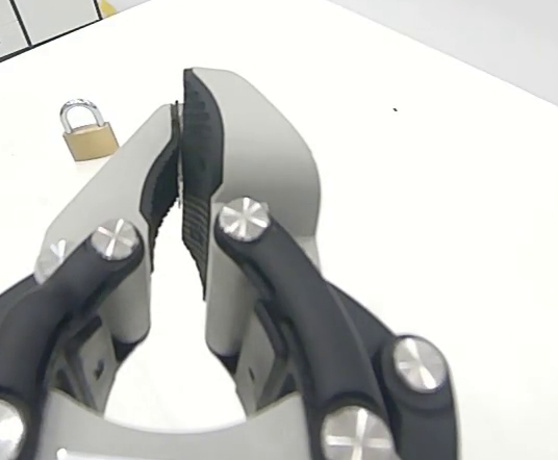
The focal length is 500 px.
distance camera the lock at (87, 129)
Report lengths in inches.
Around 16.7 inches.
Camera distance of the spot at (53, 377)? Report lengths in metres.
Around 0.070 metres.
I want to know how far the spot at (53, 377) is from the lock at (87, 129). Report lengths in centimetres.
Around 39.3 centimetres.
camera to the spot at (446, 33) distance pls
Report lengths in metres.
Around 1.817 metres.
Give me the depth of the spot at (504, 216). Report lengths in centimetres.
Around 34.9 centimetres.
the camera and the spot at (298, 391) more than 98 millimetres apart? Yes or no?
No.
